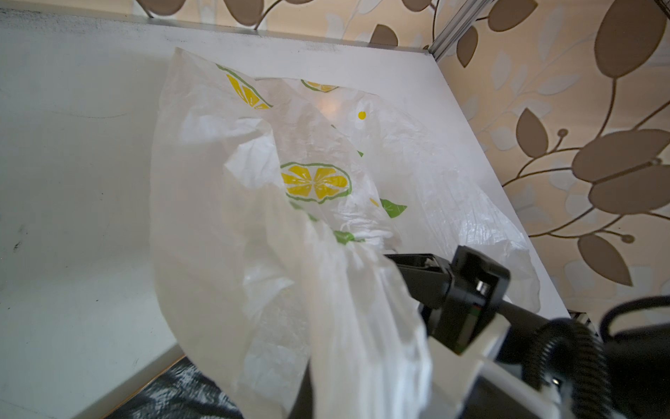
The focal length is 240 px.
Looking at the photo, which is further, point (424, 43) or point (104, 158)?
point (424, 43)

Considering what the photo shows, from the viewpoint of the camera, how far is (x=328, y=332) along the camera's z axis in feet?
0.25

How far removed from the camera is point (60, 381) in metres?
0.20

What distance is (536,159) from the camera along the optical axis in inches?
22.22

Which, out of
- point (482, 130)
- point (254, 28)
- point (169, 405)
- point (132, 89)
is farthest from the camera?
point (482, 130)

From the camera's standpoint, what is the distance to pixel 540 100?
535 millimetres

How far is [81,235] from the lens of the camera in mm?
236

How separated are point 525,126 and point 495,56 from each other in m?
0.18

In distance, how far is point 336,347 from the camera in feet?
0.24

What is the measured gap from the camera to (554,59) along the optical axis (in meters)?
0.50

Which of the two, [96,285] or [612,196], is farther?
[612,196]

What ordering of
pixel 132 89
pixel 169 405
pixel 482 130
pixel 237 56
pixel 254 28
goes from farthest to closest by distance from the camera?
pixel 482 130
pixel 254 28
pixel 237 56
pixel 132 89
pixel 169 405

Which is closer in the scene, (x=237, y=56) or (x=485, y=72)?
(x=237, y=56)

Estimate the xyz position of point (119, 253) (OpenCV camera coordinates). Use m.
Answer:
(-0.223, 0.042, 0.243)

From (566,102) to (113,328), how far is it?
2.683 ft

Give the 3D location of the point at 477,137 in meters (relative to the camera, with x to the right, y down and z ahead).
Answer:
(0.399, -0.190, 0.662)

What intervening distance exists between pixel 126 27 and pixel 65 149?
18.9 centimetres

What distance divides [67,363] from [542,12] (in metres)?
0.90

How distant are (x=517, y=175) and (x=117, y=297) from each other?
2.595 feet

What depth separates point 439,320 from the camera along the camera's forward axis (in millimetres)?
144

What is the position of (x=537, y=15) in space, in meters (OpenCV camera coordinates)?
(0.436, -0.390, 0.508)

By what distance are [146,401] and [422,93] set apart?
2.210ft

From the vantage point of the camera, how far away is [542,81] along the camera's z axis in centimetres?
52.5
